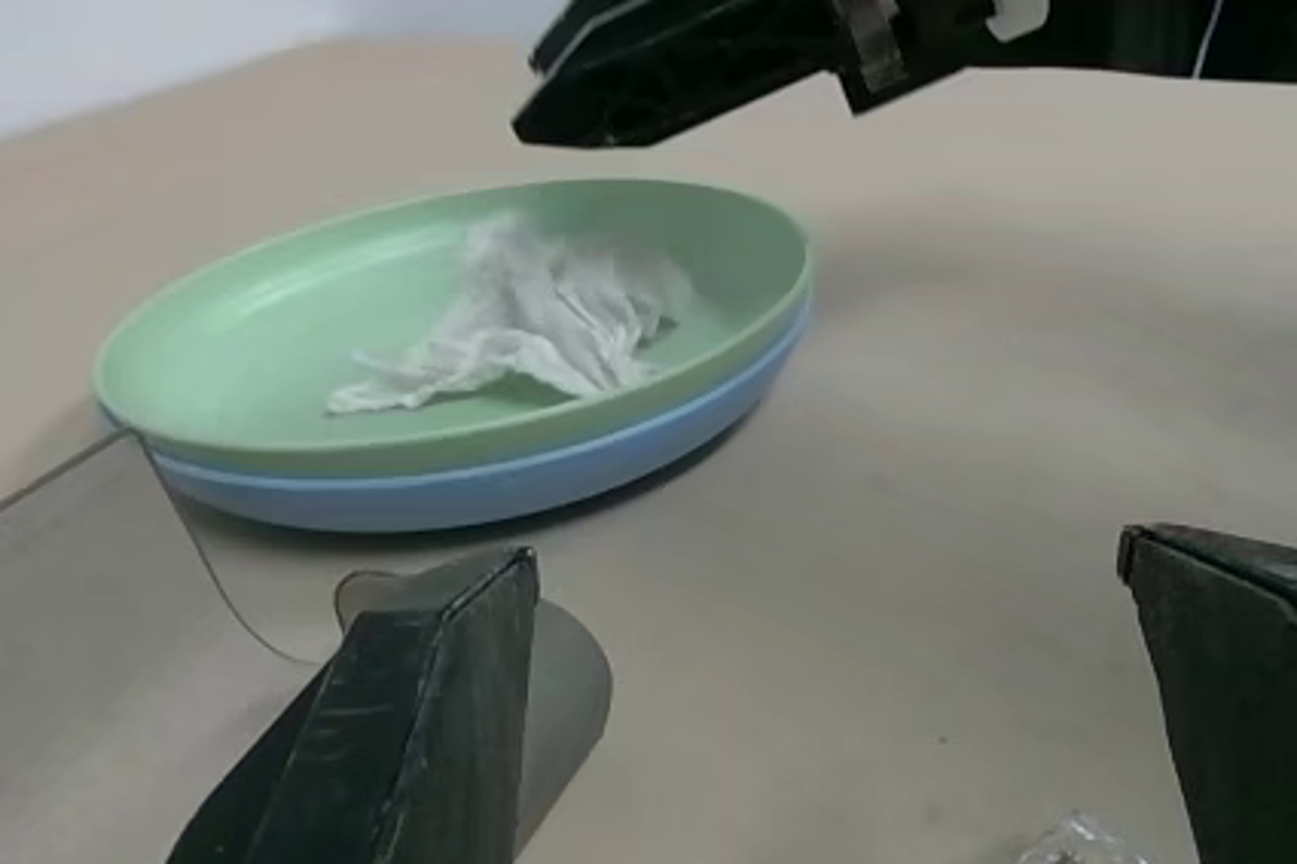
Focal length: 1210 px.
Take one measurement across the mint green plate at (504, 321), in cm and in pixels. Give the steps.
Actual size ≈ 18.6 cm
Edge pixels: (98, 398), (809, 264)
Size in pixels = sqrt((809 - 98)^2 + (398 - 264)^2) = 724 px
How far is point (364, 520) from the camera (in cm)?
27.1
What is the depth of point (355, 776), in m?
0.066
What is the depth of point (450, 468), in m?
0.265
